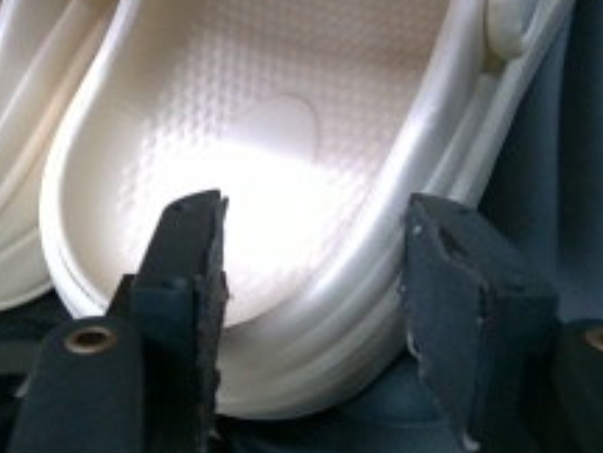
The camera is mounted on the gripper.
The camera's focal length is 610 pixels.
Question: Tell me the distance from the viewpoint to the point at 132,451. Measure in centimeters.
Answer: 5.5

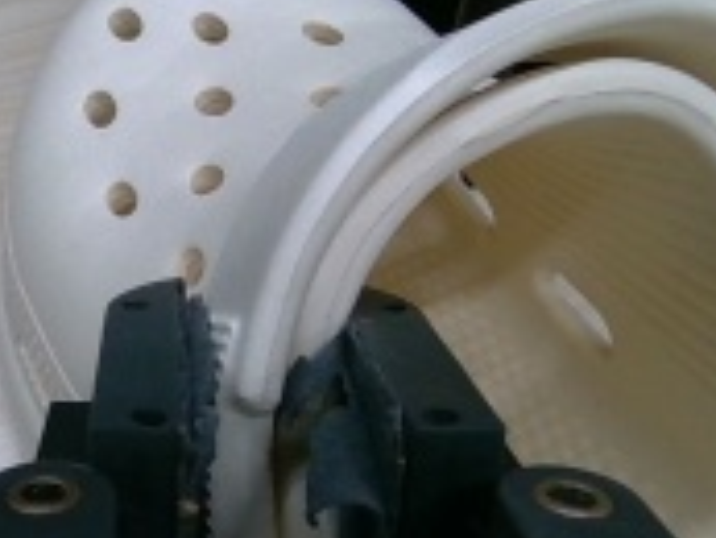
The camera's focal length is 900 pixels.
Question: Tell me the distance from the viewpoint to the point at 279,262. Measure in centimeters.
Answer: 9.2

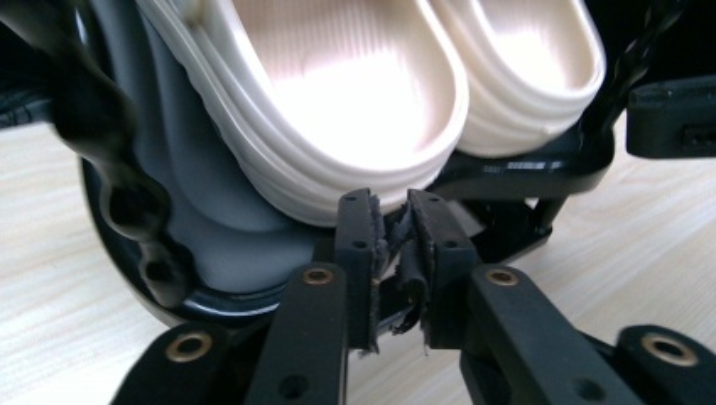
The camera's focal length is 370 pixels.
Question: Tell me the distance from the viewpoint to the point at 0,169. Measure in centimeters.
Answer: 31.7

